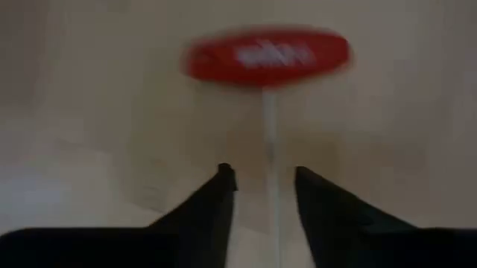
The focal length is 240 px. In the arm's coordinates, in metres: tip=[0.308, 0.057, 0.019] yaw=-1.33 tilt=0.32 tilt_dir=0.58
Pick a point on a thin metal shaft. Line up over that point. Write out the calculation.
Thin metal shaft: pixel (270, 141)
Spot straight below the gripper: (263, 167)
Error right in the picture: about 0.004 m
Error up in the picture: about 0.015 m
Picture right, in the arm's axes = (cos(yaw), sin(yaw)) = (cos(-1.33), sin(-1.33)) = (0.238, -0.971)
Picture up, in the arm's axes = (-sin(yaw), cos(yaw)) = (0.971, 0.238)
Move = error right * picture right + error up * picture up = 0.004 * (0.238, -0.971) + 0.015 * (0.971, 0.238) = (0.016, 0.000) m
New position = tip + move = (0.308, 0.057) + (0.016, 0.000) = (0.324, 0.057) m
Distance to move = sqrt(0.016^2 + 0.000^2) = 0.016 m
Lined up already (within 0.02 m)? 0.016 < 0.02, so yes
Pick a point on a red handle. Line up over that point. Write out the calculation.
Red handle: pixel (266, 55)
Spot straight below the gripper: (263, 167)
Error right in the picture: about 0.002 m
Error up in the picture: about 0.058 m
Picture right, in the arm's axes = (cos(yaw), sin(yaw)) = (cos(-1.33), sin(-1.33)) = (0.238, -0.971)
Picture up, in the arm's axes = (-sin(yaw), cos(yaw)) = (0.971, 0.238)
Move = error right * picture right + error up * picture up = 0.002 * (0.238, -0.971) + 0.058 * (0.971, 0.238) = (0.057, 0.012) m
New position = tip + move = (0.308, 0.057) + (0.057, 0.012) = (0.365, 0.069) m
Distance to move = sqrt(0.057^2 + 0.012^2) = 0.058 m
Lined up already (within 0.02 m)? 0.058 >= 0.02, so no
